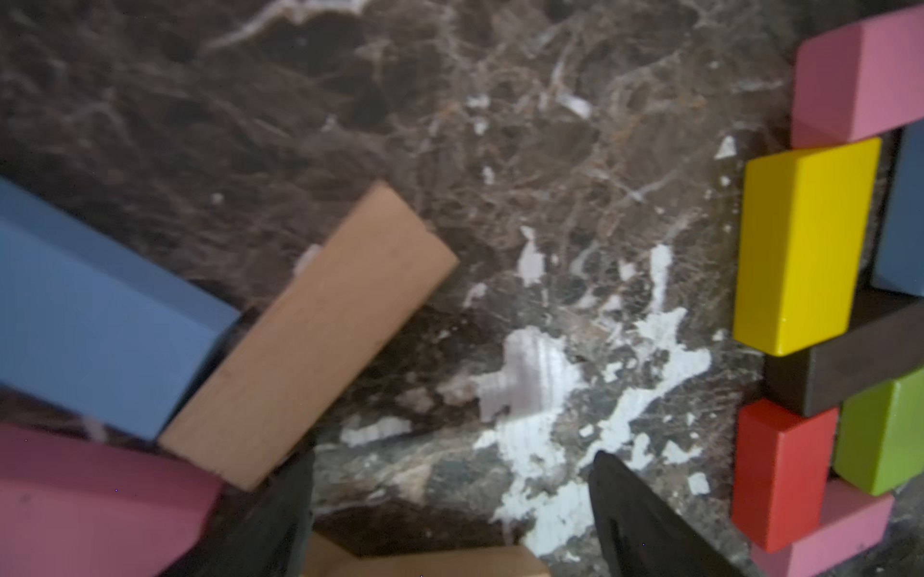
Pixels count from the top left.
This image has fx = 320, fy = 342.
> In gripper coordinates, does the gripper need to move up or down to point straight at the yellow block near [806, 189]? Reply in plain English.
In gripper coordinates, pointing straight at the yellow block near [806, 189] requires the gripper to move up.
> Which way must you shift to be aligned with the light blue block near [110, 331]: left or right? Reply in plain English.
Relative to the gripper, the light blue block near [110, 331] is on the left.
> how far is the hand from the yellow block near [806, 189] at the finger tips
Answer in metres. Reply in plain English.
Straight-line range from the fingertips to the yellow block near [806, 189]: 0.126 metres.
